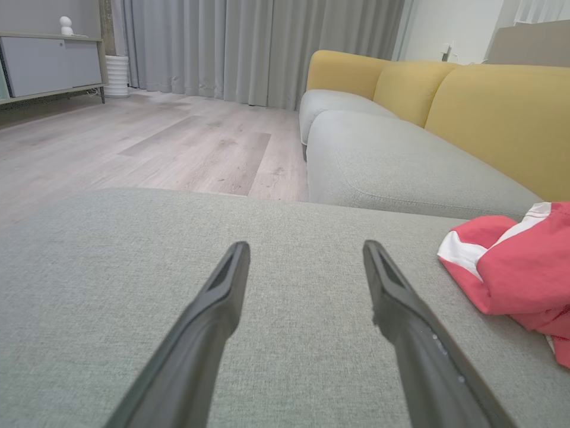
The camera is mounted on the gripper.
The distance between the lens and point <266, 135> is 226 centimeters.
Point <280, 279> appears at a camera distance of 26 centimeters.
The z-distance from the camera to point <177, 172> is 144 centimeters.
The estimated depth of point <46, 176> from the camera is 124 centimeters.
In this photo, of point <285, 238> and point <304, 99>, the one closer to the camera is point <285, 238>.
